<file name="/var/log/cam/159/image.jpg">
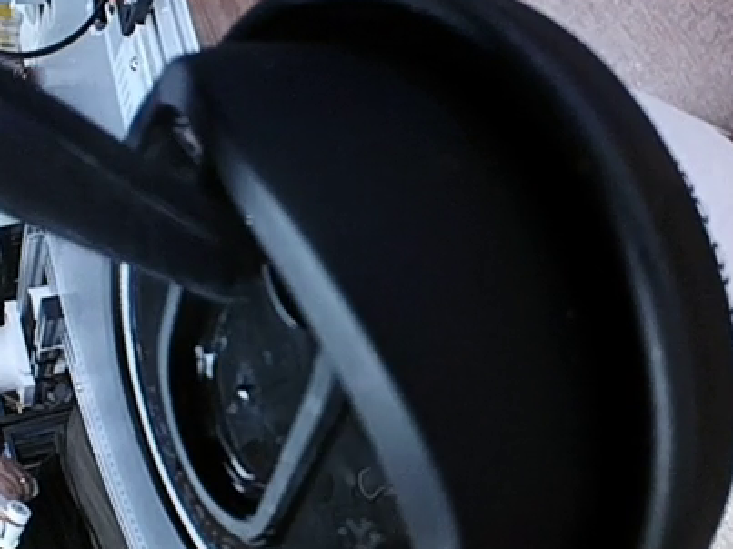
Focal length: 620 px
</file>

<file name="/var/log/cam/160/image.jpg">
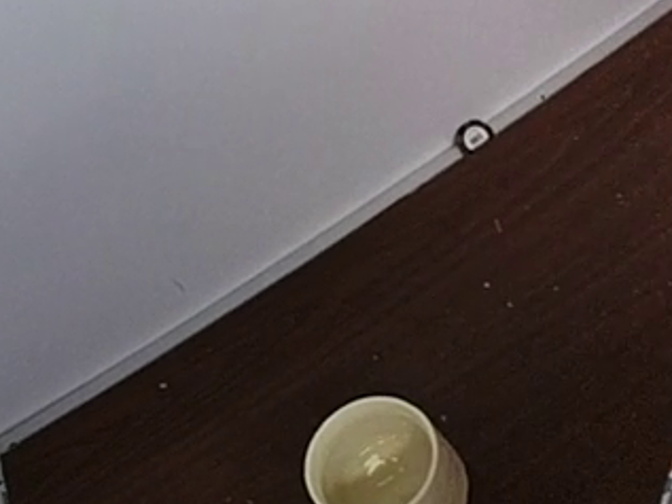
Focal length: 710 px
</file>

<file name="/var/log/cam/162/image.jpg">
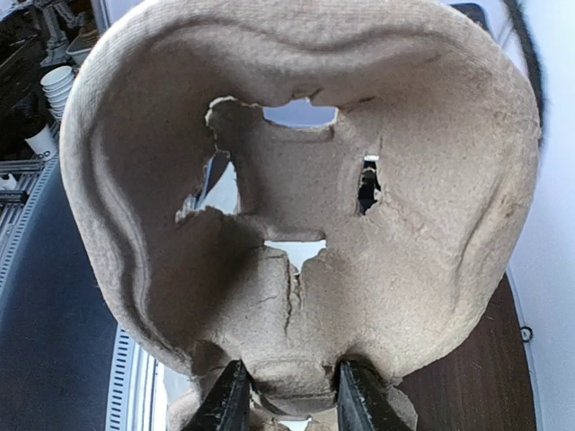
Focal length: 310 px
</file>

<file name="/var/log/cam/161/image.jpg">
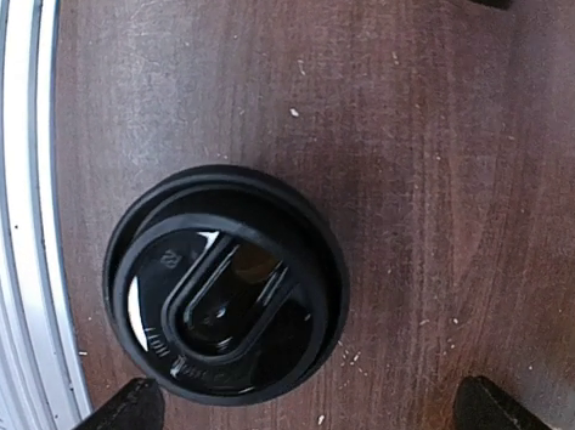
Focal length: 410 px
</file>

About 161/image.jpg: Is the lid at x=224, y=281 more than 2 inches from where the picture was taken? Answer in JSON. {"value": true}
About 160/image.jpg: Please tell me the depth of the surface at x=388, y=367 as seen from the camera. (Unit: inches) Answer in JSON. {"value_in": 23.0}
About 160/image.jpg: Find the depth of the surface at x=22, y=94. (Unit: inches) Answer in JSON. {"value_in": 19.4}
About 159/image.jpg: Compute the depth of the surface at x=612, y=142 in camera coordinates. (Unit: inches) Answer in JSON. {"value_in": 1.5}
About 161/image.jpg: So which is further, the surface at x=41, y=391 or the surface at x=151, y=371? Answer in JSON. {"value": "surface at x=41, y=391"}
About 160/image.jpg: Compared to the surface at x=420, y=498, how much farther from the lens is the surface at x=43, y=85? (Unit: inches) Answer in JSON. {"value_in": 2.9}
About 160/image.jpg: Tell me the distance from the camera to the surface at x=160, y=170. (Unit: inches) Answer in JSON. {"value_in": 23.3}
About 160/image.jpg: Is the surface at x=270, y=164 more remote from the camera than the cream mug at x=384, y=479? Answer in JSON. {"value": true}
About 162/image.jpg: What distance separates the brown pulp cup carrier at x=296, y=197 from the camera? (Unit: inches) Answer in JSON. {"value_in": 3.8}
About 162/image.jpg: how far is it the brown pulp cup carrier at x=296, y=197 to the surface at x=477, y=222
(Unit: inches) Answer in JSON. {"value_in": 2.1}
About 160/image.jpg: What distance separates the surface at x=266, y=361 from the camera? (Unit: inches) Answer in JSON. {"value_in": 24.9}
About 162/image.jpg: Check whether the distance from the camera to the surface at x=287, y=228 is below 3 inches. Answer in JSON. {"value": false}
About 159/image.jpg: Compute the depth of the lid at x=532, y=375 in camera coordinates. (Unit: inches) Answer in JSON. {"value_in": 1.5}
